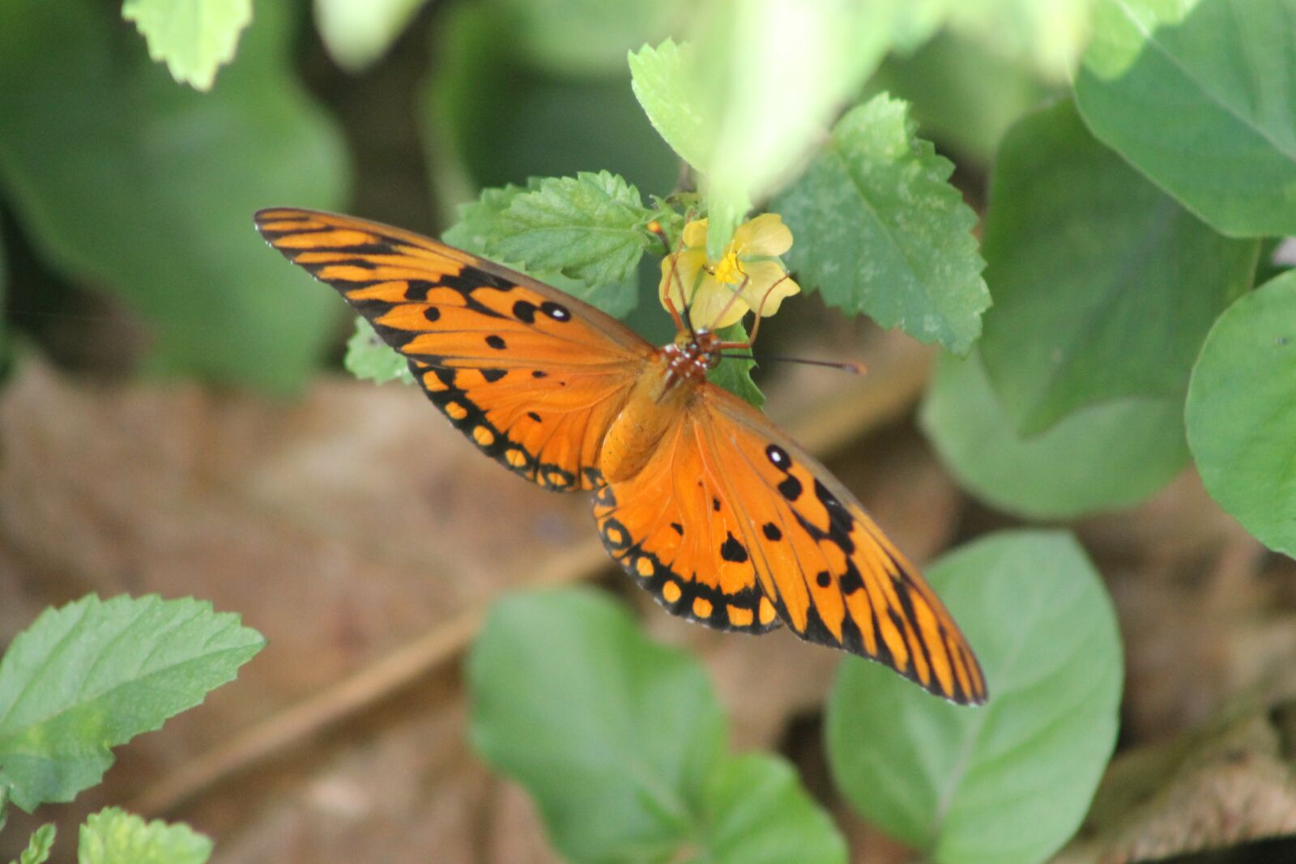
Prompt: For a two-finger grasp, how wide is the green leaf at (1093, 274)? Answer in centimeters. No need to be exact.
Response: 3

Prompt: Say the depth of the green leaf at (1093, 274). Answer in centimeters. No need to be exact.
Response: 17

